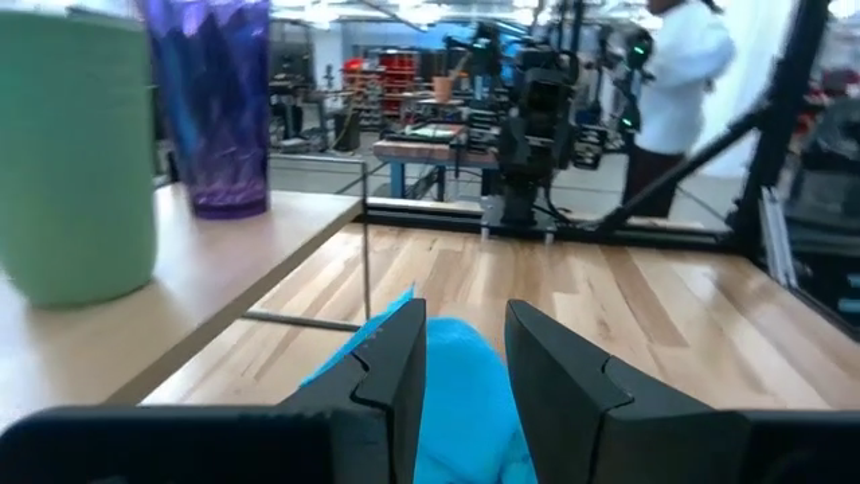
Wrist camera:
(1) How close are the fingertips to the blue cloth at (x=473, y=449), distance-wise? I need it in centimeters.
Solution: 20.9 cm.
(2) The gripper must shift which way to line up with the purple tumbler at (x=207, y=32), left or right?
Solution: Left.
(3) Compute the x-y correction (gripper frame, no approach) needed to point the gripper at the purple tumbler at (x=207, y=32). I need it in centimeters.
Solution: 16.0 cm to the left, then 9.0 cm up.
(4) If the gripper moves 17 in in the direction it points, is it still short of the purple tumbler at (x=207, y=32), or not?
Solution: No.
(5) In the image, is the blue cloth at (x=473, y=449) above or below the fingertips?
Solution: Below.
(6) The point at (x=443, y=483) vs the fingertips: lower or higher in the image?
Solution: Lower.
